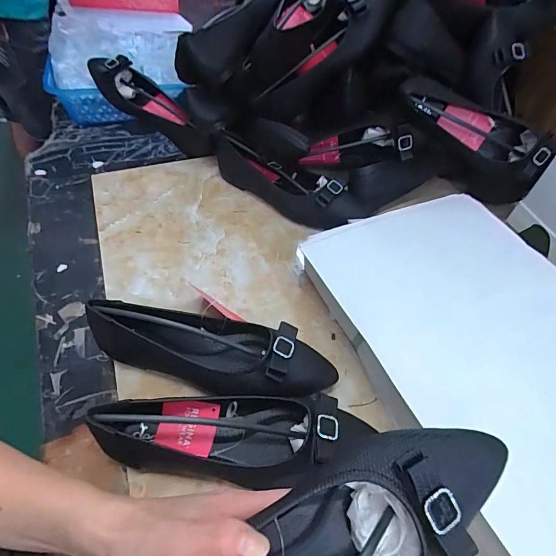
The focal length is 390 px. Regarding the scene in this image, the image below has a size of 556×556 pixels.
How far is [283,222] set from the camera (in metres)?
0.588

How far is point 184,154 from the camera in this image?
2.263ft

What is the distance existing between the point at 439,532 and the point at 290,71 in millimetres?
599

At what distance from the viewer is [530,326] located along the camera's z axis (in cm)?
42.3

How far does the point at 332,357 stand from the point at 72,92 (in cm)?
65.3

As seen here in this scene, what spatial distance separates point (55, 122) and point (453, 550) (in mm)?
899

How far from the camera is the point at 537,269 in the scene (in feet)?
1.499

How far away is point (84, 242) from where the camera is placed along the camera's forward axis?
1.820 feet

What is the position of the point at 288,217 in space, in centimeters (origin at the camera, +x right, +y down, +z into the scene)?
(1.6, -9.3, 59.6)

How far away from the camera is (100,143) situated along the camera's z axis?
2.353 ft

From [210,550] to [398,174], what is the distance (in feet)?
1.796

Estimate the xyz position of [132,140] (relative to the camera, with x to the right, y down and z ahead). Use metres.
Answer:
(-0.273, -0.259, 0.728)

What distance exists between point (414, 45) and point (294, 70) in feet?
0.586

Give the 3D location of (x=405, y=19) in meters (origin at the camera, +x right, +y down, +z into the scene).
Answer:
(0.181, -0.368, 0.550)

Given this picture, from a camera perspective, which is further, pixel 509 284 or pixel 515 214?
pixel 515 214

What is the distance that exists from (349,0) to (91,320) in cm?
56.0

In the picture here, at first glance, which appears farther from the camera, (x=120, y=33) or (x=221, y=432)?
(x=120, y=33)

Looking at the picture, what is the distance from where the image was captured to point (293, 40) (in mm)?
564

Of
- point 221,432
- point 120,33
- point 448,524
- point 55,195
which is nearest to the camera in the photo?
point 448,524

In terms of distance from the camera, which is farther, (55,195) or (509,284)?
(55,195)

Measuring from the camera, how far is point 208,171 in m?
0.667

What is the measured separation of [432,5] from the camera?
0.549 metres

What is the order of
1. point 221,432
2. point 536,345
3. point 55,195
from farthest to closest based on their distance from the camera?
point 55,195 > point 536,345 > point 221,432
